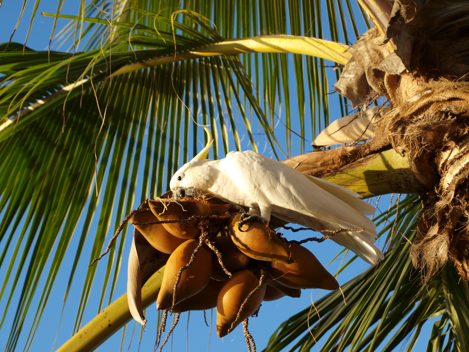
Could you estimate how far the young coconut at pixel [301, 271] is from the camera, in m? The young coconut at pixel [301, 271] lies at roughly 1.12 m from the camera.
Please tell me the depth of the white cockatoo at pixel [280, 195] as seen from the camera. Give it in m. The scene depth at the white cockatoo at pixel [280, 195] is 1.31 m.
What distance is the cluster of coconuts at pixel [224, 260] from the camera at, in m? In this image, the depth of the cluster of coconuts at pixel [224, 260] is roughly 1.15 m.
